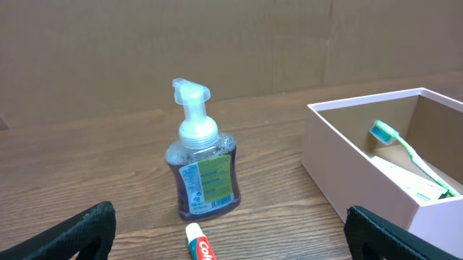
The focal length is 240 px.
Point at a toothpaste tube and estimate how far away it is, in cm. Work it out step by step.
Pixel: (200, 246)
Edges: (190, 247), (207, 239)
Size in pixels = √((207 - 190)² + (247 - 239)²) = 19 px
Physical size ≈ 1.9 cm
Distance from the camera = focal length · physical size / size in pixels = 240 · 1.9 / 19 = 24.0 cm
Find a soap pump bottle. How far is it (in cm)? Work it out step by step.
Pixel: (200, 154)
Edges: (166, 151), (236, 145)
Size in pixels = √((236 - 166)² + (151 - 145)²) = 70 px
Physical size ≈ 7.8 cm
Distance from the camera = focal length · physical size / size in pixels = 240 · 7.8 / 70 = 26.7 cm
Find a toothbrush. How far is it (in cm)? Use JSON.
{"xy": [383, 132], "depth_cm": 34.9}
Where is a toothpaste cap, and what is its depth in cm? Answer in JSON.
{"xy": [193, 231], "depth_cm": 26.3}
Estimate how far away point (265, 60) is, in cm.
59.4
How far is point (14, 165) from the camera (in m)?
0.434
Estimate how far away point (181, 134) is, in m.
0.256
